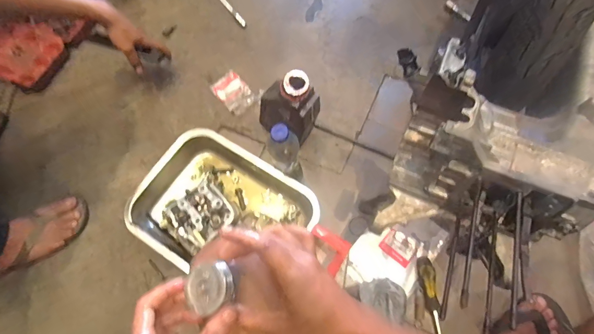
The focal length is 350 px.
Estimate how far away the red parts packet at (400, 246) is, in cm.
72.5
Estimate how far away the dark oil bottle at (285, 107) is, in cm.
72.5
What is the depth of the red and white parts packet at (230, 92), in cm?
86.8
